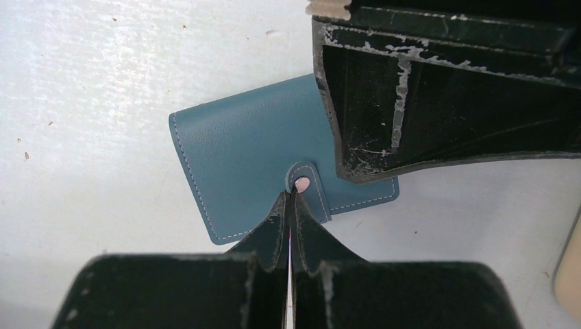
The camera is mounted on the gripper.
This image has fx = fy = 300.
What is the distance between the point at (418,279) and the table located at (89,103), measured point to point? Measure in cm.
Straight line: 17.7 centimeters.
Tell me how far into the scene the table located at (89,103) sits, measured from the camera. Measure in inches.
6.0 inches, roughly.
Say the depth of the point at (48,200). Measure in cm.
17.1 centimeters.
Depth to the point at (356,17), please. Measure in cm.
6.3 centimeters, roughly.
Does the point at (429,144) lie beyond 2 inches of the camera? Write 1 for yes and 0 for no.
1
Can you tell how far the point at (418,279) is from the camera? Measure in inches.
Looks like 1.3 inches.
